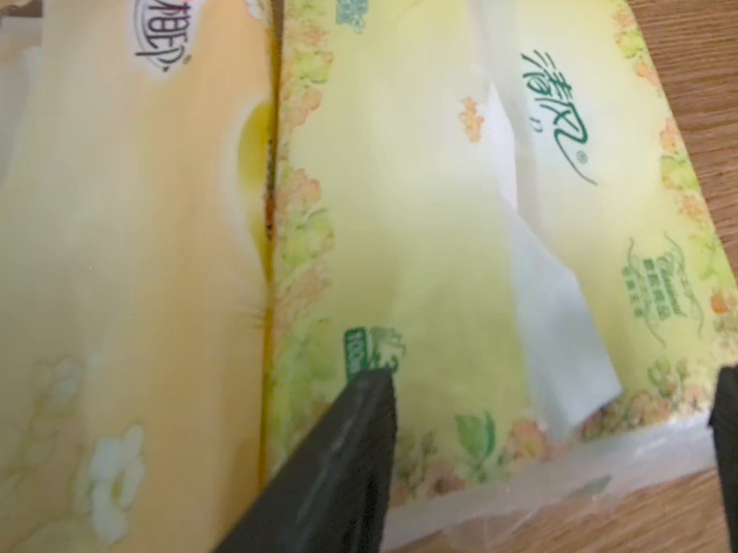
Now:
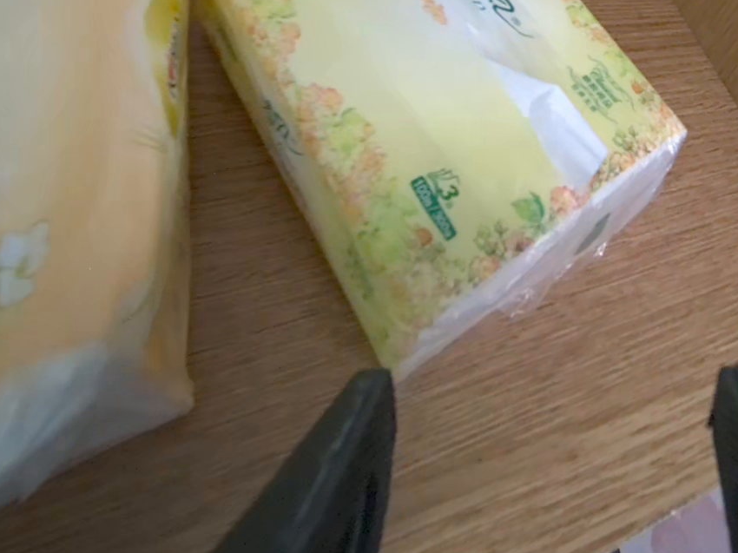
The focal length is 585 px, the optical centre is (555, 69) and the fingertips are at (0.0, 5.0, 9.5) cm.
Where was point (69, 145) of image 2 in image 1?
[162, 325]
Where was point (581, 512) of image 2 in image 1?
out of view
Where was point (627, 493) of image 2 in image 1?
out of view
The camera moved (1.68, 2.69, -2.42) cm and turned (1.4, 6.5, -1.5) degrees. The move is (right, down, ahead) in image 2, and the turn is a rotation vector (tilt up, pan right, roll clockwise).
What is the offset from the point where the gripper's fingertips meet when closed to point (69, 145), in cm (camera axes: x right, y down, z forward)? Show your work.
Same point in image 1: (162, 325)
Lens distortion: small
Corrected for the turn = (162, 325) rotated by (-1.4, -6.5, 1.5) degrees = (44, 354)
Shift in y = 354 − 145 = 209 px
Pixels from centre = 354 − 69 = 285 px
Depth = (focal length × move down − pixels from centre × move ahead) / shift = (585 × 2.69 − 285 × (-2.42)) / 209 = (1573.65 − (-689.7)) / 209 = 2263.35 / 209 = 10.8 cm
Right of the camera = (x − centre x) × depth / focal length = (69 − 555) × 10.8 / 585 = -9.0 cm
Down from the camera = (y − centre y) × depth / focal length = (145 − 69) × 10.8 / 585 = 1.4 cm
From the fingertips = (right, down, depth) − fingertips = (-9.0, 1.4, 10.8) − (0.0, 5.0, 9.5) = (-9.0, -3.6, 1.3) cm
Would the fingertips close on that exact spot? no
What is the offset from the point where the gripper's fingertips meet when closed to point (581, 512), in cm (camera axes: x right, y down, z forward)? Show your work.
Same point in image 1: out of view, so can't triangulate
Estimated depth ≈ 14.5 cm
Right of the camera ≈ 0.6 cm
Down from the camera ≈ 10.3 cm
From the fingertips = (right, down, depth) − fingertips = (0.6, 10.3, 14.5) − (0.0, 5.0, 9.5) = (0.6, 5.3, 5.0) cm
Would the fingertips close on that exact spot? no
